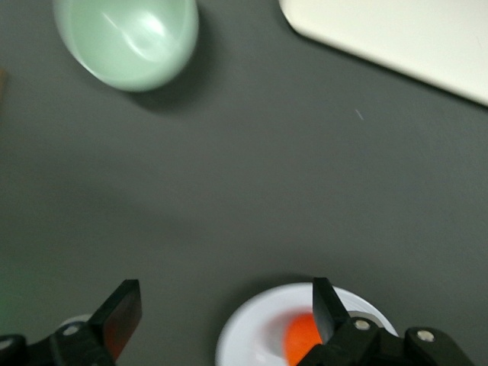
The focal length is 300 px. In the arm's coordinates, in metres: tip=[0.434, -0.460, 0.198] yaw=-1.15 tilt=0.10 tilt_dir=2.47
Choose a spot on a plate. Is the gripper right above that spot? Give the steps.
Plate: pixel (251, 335)
Spot straight below the gripper: (252, 214)
Gap right in the image ≈ -0.005 m
Gap up in the image ≈ -0.160 m
Image right, in the arm's axes = (cos(yaw), sin(yaw)) = (cos(-1.15), sin(-1.15)) = (0.408, -0.913)
Image up, in the arm's axes = (-sin(yaw), cos(yaw)) = (0.913, 0.408)
Move = gap right * image right + gap up * image up = -0.005 * (0.408, -0.913) + (-0.160) * (0.913, 0.408) = (-0.148, -0.061) m
New position = tip + move = (0.434, -0.460) + (-0.148, -0.061) = (0.286, -0.521) m
Length of the move = sqrt((-0.148)^2 + (-0.061)^2) = 0.160 m
Lined up (within 0.02 m)? 0.160 >= 0.02, so no
